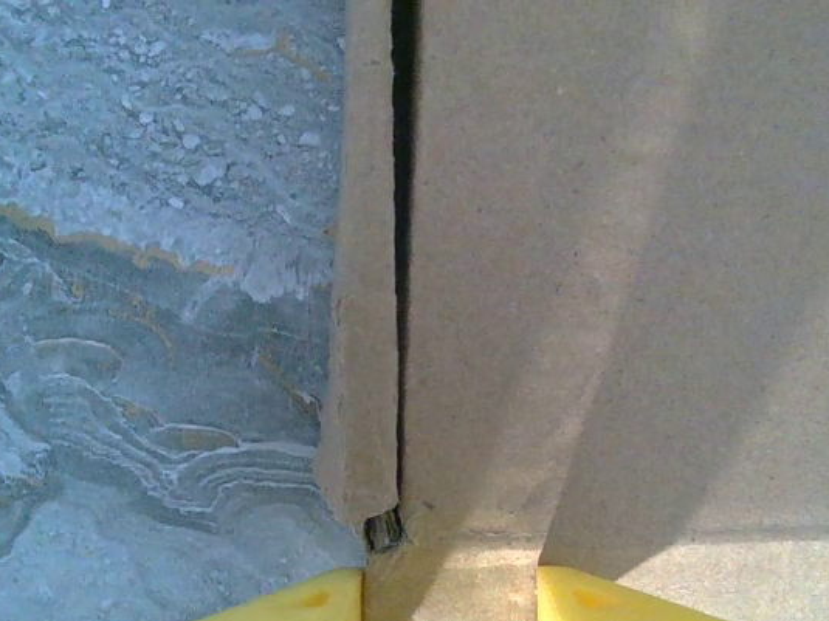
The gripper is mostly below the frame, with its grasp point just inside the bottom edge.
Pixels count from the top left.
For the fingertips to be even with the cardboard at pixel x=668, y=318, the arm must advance 2.3 cm.
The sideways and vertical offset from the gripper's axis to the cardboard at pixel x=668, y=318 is 3.5 cm right and 3.8 cm up.
